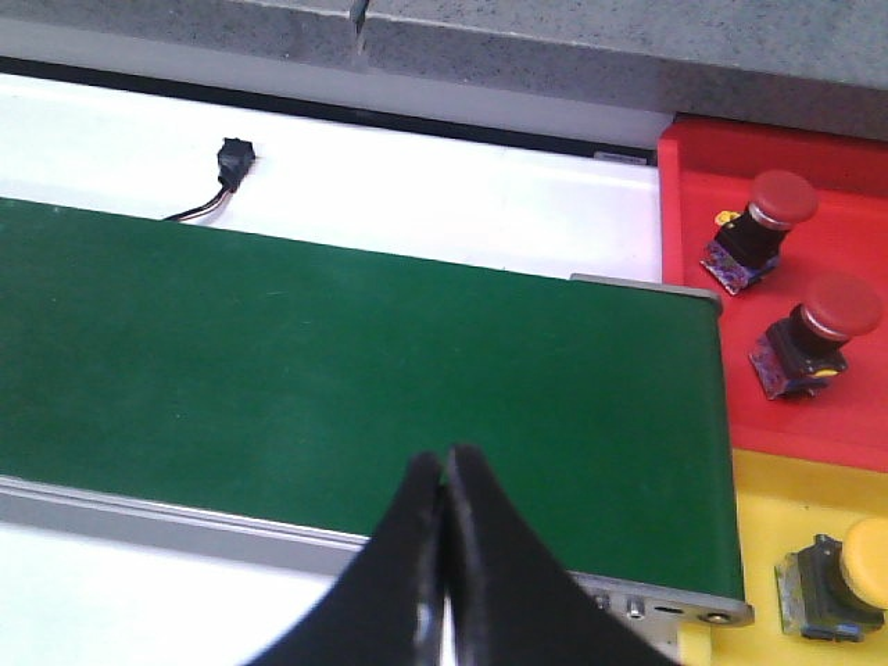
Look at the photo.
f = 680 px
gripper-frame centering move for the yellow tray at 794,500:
Right by 7.2 in, then down by 5.8 in
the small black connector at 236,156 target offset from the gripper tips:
Left by 5.8 in, then up by 0.3 in, then forward by 15.4 in
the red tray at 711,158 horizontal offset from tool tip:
Right by 7.4 in
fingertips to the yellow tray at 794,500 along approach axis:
8.3 in
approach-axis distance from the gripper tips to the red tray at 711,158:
15.8 in
